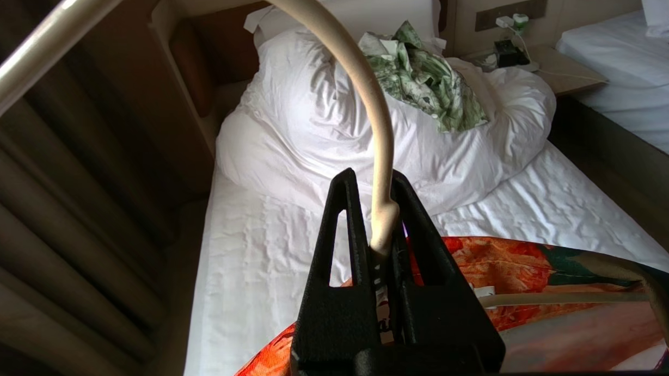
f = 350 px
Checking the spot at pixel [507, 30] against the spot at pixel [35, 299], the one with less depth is the spot at pixel [35, 299].
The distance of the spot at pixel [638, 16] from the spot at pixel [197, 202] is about 2.59 m.
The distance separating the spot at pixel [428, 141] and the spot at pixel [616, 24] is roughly 1.56 m.
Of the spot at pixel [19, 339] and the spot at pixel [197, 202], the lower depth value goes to the spot at pixel [19, 339].
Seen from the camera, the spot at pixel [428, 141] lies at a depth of 0.92 m.
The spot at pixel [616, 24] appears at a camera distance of 1.74 m.
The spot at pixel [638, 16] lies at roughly 1.76 m from the camera.
